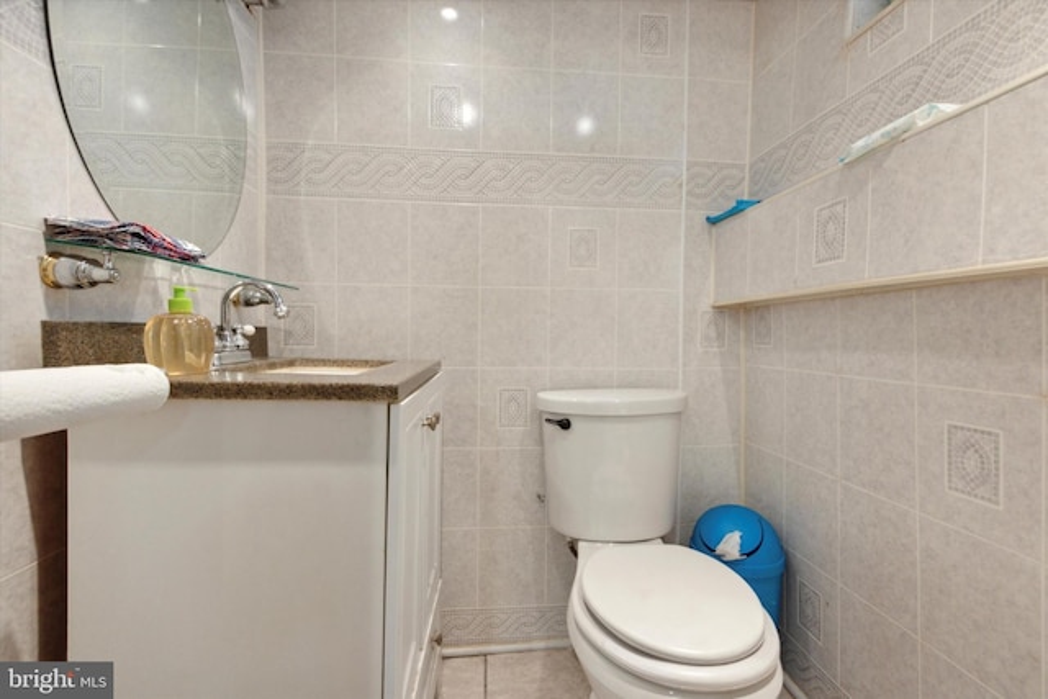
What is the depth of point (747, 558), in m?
1.245
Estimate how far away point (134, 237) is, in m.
0.734
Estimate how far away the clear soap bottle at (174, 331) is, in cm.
78.8
